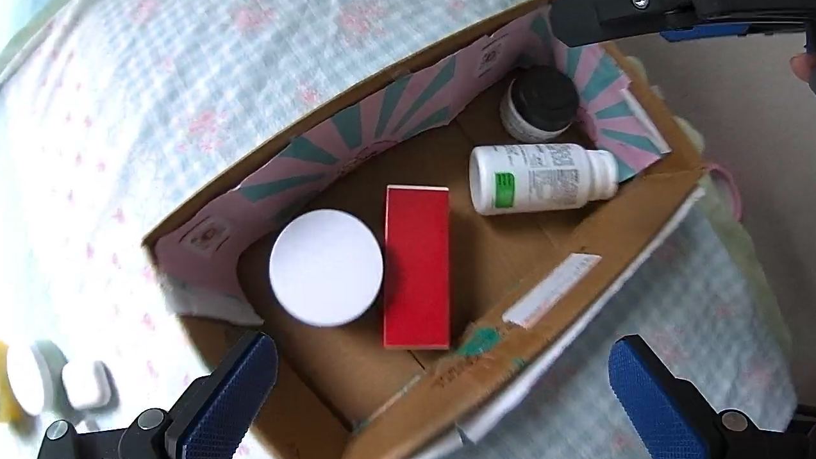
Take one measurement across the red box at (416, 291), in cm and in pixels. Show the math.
Real size: about 10.1 cm
Opposite edges: (416, 186), (416, 349)
Size in the image = 349 - 186 = 163 px
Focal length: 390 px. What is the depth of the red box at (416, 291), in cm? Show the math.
Depth = focal length * real size / size in the image = 390 * 10.1 / 163 = 24.2 cm
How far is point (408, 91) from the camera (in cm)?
22.2
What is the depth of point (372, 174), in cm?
27.5
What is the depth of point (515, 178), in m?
0.246
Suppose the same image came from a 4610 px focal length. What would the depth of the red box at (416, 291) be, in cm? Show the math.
Depth = focal length * real size / size in the image = 4610 * 10.1 / 163 = 285.7 cm
